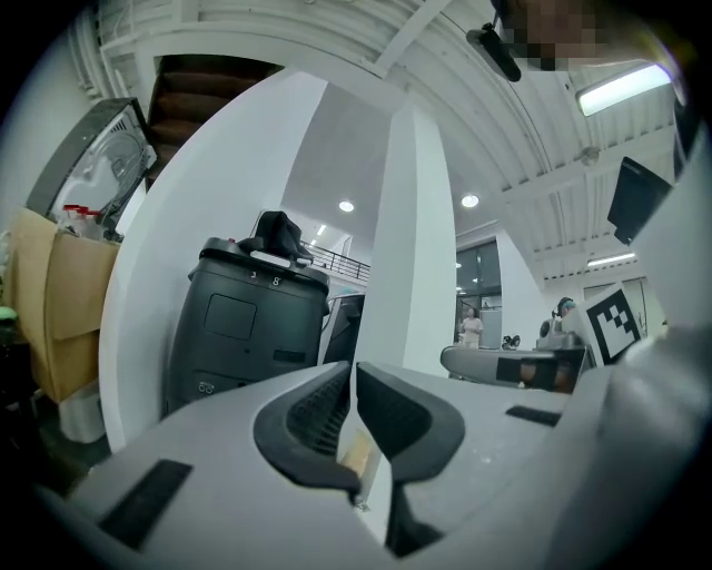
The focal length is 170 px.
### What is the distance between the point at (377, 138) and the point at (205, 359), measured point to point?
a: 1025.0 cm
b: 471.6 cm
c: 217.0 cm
b

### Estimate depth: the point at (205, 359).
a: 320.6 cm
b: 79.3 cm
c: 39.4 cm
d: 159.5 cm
c

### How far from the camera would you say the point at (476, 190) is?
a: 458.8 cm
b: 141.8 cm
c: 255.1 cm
b

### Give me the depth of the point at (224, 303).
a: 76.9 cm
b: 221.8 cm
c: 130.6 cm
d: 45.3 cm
d

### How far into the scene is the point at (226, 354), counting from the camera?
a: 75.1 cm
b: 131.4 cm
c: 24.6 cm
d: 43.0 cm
d

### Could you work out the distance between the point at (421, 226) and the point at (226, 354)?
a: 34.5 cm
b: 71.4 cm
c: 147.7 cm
b

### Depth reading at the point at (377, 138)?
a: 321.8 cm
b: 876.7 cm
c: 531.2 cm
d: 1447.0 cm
a

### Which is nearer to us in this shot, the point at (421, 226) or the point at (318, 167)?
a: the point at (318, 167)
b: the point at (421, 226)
b

